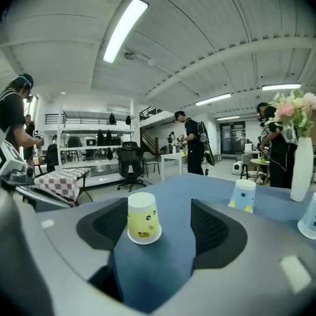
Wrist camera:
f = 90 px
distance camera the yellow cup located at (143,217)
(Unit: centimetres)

Looks like 14.7cm.

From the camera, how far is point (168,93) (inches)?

It's about 116.7in away.

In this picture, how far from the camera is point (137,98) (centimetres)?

It's 292.4cm away.

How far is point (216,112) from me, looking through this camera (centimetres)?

It's about 453.2cm away.

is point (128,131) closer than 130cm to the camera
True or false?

False

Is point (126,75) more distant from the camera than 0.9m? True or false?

True

